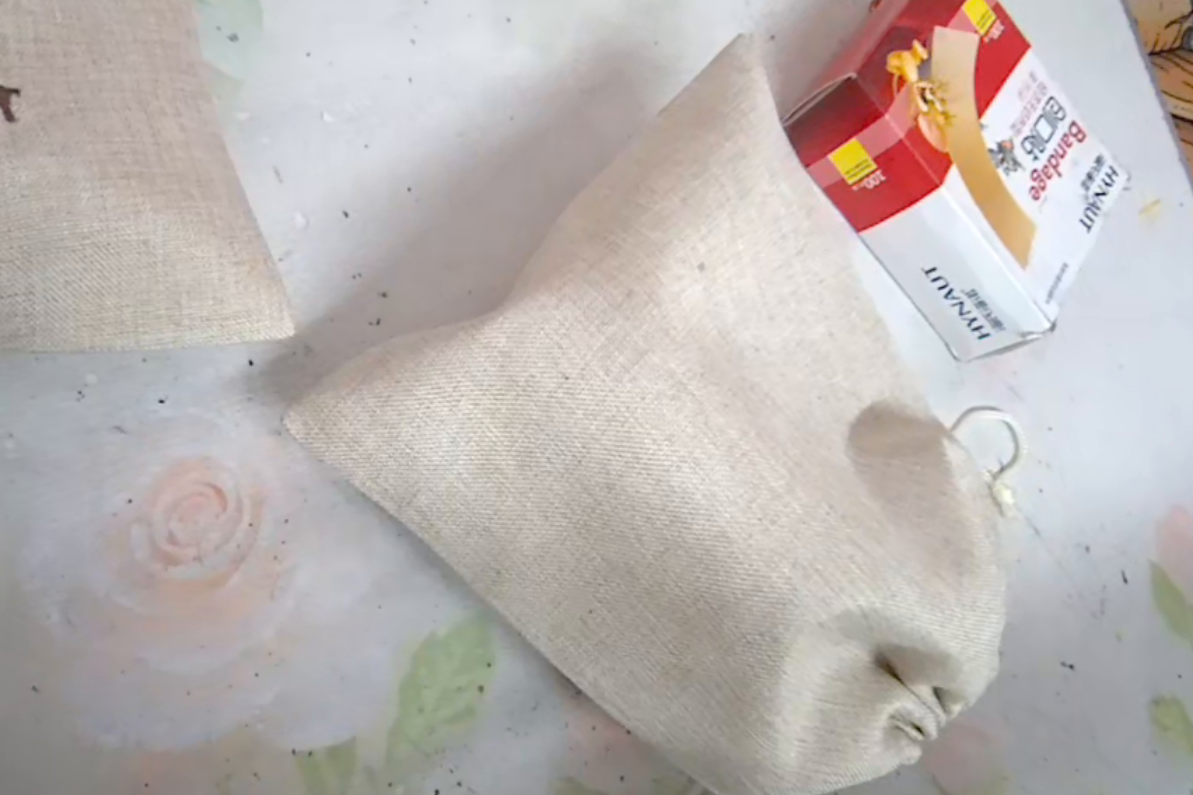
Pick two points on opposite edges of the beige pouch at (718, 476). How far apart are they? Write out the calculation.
Real size ≈ 18.9 cm
Edge pixels: (535, 255), (931, 733)
Size in pixels = √((931 - 535)² + (733 - 255)²) = 621 px
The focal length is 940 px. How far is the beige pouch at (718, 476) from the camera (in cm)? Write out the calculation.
Distance = focal length · real size / size in pixels = 940 · 18.9 / 621 = 28.6 cm
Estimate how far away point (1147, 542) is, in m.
0.46
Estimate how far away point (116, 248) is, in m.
0.24
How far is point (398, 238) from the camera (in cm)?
33.1
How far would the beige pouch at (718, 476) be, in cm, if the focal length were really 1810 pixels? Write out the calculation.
Distance = focal length · real size / size in pixels = 1810 · 18.9 / 621 = 55.1 cm
